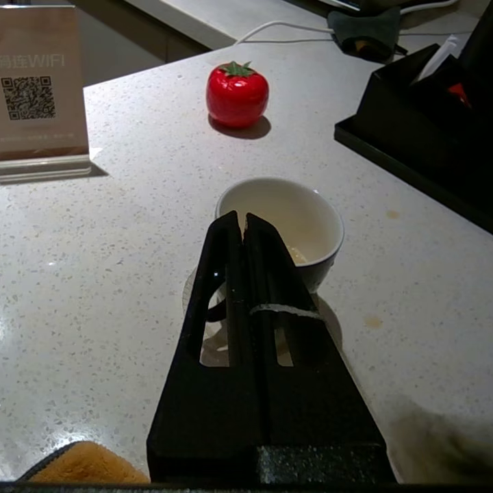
The camera's distance to the QR sign comes out to 41.9 cm.
The true width of the QR sign is 4.4 cm.
